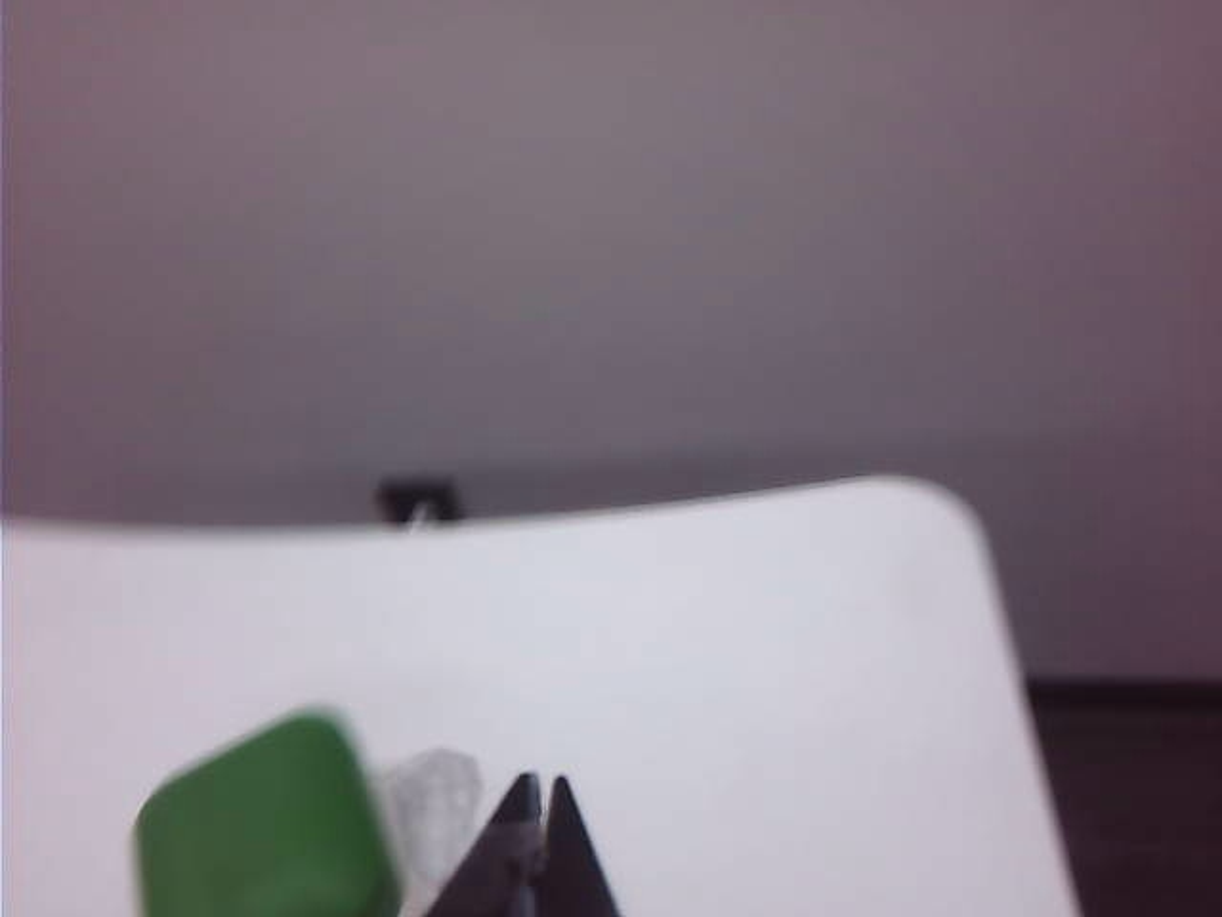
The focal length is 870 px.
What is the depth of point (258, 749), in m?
0.36
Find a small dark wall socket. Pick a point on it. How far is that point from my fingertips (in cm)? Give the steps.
Where the fingertips would meet: at (540, 794), depth ≈ 9.6 cm
Small dark wall socket: at (409, 501), depth ≈ 99.0 cm
Forward = object depth − fingertip depth = 99.0 − 9.6 = 89.4 cm
Right of the fingertips ≈ -23.3 cm
Down from the fingertips ≈ 1.5 cm
Distance = √(forward² + right² + down²) = √(89.4² + (-23.3)² + 1.5²) = 92.4 cm
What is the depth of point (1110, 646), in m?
1.03
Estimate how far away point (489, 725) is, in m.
0.41
